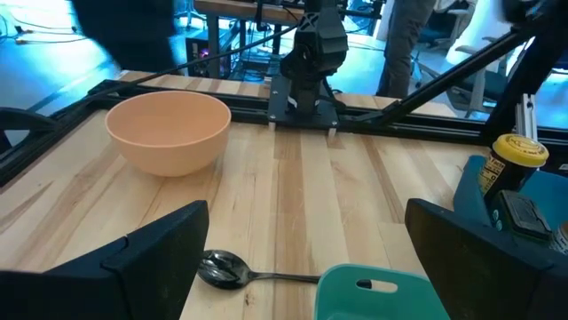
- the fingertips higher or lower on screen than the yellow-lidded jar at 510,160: lower
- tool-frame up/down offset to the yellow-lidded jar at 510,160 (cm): down: 5
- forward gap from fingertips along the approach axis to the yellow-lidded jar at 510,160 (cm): 20
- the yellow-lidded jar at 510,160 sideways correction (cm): right: 24
